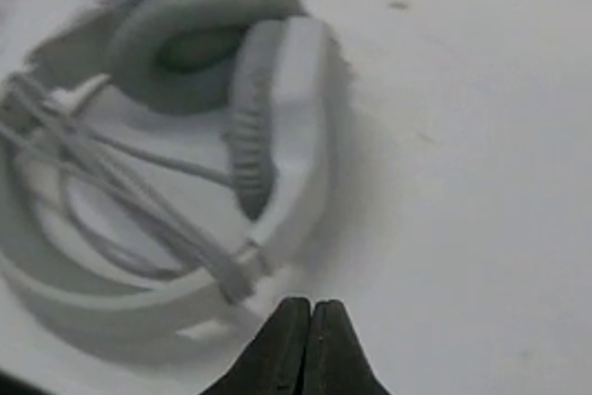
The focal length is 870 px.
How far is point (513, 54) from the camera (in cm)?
58.3
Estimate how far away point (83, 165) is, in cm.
50.4
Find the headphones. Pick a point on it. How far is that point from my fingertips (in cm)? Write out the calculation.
Where the fingertips would meet: pixel (310, 321), depth ≈ 14.9 cm
Headphones: pixel (205, 32), depth ≈ 47.8 cm
Forward = object depth - fingertip depth = 47.8 - 14.9 = 32.9 cm
Right of the fingertips ≈ -7.1 cm
Down from the fingertips ≈ -11.6 cm
Distance = √(forward² + right² + down²) = √(32.9² + (-7.1)² + (-11.6)²) = 35.6 cm
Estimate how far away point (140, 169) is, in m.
0.510
